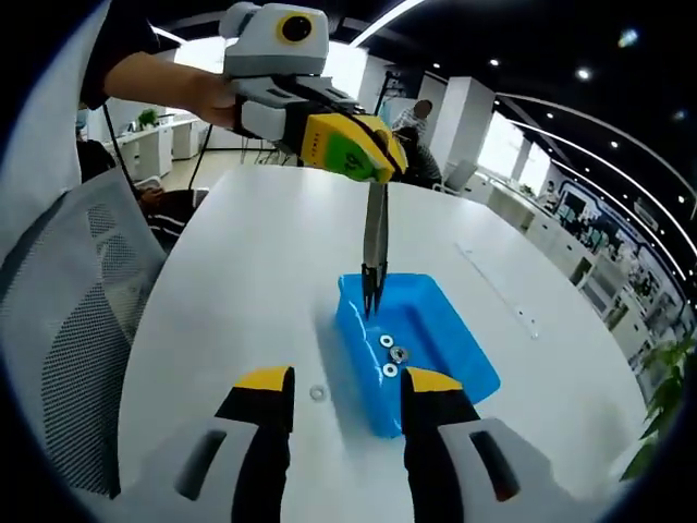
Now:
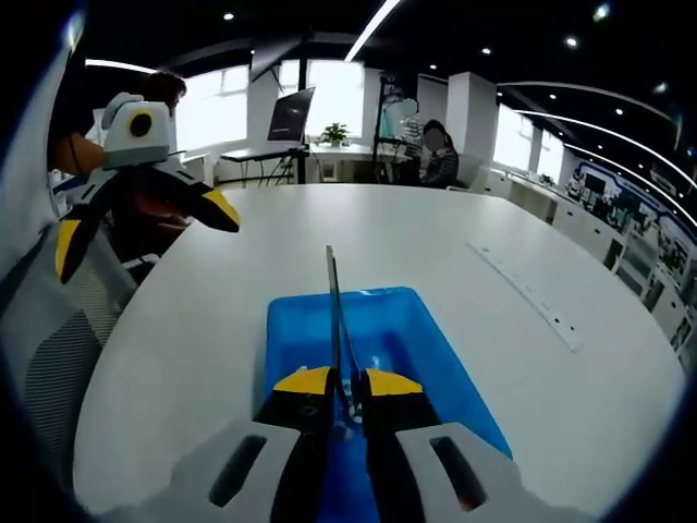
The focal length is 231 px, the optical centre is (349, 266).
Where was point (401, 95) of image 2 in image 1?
[403, 90]
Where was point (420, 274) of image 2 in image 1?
[421, 264]
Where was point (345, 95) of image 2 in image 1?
[343, 78]
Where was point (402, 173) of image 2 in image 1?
hidden
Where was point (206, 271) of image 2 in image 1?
[241, 244]
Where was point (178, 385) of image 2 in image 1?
[242, 347]
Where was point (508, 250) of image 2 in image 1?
[486, 253]
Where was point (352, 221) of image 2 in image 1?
[361, 212]
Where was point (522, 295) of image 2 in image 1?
[495, 291]
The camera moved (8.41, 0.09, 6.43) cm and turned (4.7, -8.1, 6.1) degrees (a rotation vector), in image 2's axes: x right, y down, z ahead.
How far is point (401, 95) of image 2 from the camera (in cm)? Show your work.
Match in image 1: (403, 90)
Lens distortion: too large to triangulate
Depth: about 146.0 cm
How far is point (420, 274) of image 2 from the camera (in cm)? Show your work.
Match in image 1: (421, 264)
Lens distortion: small
With the camera's turn undone = (421, 264) rotated by (-4.7, 8.1, -6.1) degrees = (459, 273)
Shift in x = 459 - 420 = 39 px
Pixels from centre = 459 - 349 = 110 px
Depth = (focal length * move right - pixels from centre * move ahead) / shift = (231 * 8.41 - 110 * 6.43) / 39 = (1942.71 - 707.3) / 39 = 1235.41 / 39 = 31.7 cm
